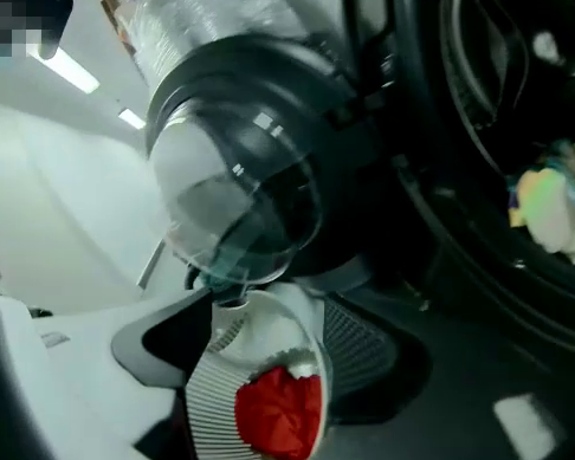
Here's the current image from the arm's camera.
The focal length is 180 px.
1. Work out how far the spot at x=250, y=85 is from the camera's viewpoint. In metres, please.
Roughly 0.16 metres
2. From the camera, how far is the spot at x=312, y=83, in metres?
Roughly 0.15 metres
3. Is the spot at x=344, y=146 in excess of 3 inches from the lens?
Yes
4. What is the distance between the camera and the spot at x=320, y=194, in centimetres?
Roughly 23 centimetres
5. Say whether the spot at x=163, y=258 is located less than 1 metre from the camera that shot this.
No
